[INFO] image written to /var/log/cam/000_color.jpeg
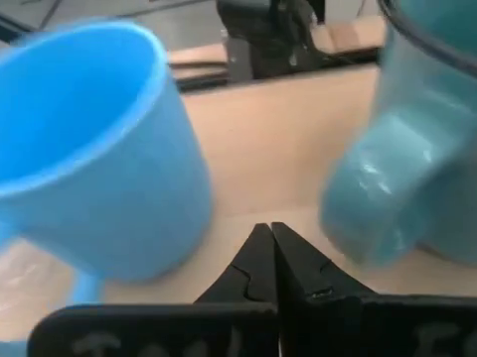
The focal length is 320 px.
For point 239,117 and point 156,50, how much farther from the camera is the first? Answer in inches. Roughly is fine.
Approximately 4 inches.
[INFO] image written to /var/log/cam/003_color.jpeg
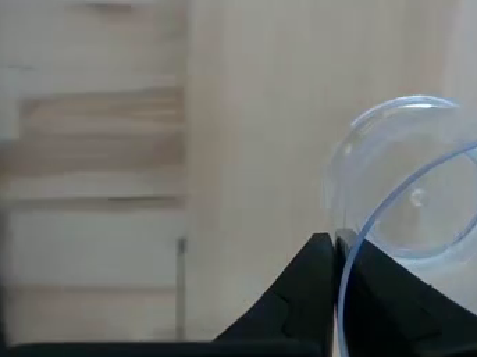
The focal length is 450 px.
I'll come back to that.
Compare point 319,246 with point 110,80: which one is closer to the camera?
Point 319,246.
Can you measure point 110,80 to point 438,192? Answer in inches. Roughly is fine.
Approximately 9 inches.
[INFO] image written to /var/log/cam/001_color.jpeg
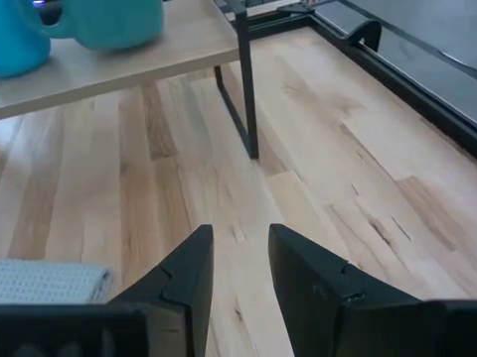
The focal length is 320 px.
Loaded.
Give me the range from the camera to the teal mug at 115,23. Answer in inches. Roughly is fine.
Approximately 12 inches.
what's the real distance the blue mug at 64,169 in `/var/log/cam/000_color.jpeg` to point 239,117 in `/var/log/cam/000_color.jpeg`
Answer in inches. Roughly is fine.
Approximately 5 inches.
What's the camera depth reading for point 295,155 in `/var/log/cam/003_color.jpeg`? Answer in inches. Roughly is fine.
Approximately 7 inches.
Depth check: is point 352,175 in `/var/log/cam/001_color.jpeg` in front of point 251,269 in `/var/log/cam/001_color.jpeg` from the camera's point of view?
No.
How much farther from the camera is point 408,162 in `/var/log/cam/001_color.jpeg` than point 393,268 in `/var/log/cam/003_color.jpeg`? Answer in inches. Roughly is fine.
12 inches.
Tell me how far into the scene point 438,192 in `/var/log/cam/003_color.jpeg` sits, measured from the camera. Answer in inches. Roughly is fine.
Approximately 6 inches.
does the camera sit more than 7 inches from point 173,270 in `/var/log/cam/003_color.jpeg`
Yes.
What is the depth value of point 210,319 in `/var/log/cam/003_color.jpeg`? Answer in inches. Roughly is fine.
Approximately 8 inches.
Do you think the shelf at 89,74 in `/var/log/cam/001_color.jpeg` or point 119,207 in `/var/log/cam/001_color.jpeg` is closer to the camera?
The shelf at 89,74 in `/var/log/cam/001_color.jpeg`.
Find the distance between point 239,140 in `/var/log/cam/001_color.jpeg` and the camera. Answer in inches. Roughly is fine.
Approximately 17 inches.
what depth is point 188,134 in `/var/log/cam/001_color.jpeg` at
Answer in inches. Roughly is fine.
Approximately 18 inches.
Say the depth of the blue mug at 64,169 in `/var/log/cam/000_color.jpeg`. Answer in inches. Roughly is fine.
Approximately 3 inches.
